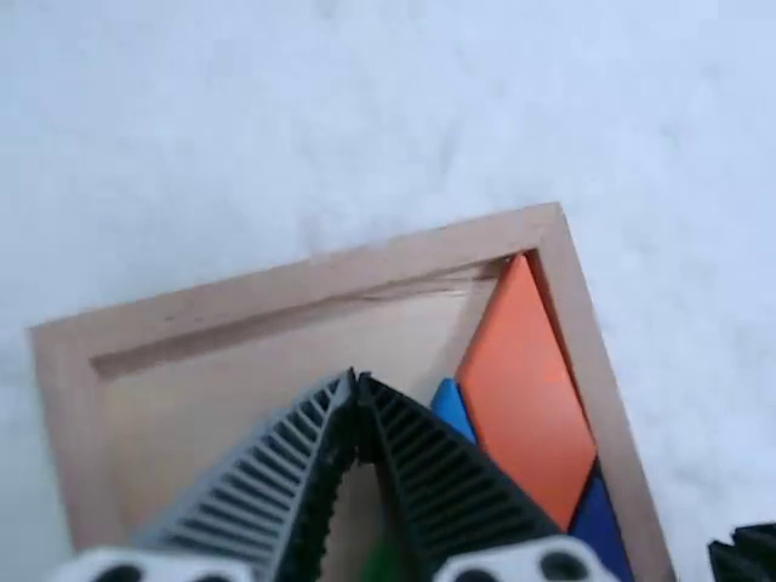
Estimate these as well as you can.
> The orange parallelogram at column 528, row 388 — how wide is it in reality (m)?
Roughly 0.026 m.
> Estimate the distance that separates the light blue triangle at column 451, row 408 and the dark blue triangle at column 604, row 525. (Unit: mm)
It comes to 42 mm.
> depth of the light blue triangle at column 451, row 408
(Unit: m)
Close to 0.121 m.
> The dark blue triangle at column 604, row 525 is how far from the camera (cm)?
12.0 cm from the camera.
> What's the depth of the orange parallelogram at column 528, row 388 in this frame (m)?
Depth: 0.123 m.
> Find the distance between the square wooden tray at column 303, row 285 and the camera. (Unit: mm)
Roughly 125 mm from the viewpoint.
